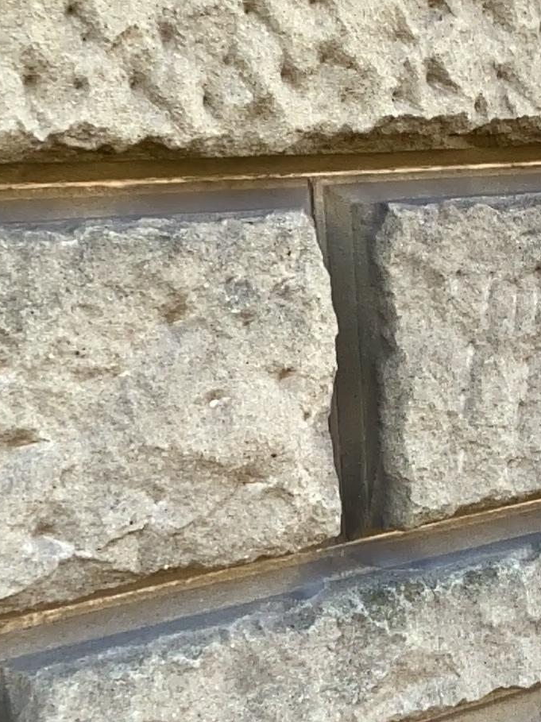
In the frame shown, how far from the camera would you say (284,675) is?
158 centimetres

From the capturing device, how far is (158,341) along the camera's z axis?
146 cm

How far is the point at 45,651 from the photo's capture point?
4.83 feet

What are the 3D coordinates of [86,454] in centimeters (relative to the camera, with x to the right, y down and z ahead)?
(-21, 11, 143)

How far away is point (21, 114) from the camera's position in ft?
4.52

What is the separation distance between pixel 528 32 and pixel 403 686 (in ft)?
2.93

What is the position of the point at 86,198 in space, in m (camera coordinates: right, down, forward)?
(-0.21, -0.19, 1.48)

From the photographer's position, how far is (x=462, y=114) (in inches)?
65.8

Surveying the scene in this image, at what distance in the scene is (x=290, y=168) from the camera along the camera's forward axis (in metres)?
1.65

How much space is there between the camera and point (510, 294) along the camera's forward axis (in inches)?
67.6

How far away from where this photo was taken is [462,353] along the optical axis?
66.2 inches

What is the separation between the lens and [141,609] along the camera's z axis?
1.56 m

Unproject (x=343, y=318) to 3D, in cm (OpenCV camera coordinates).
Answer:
(9, -5, 161)
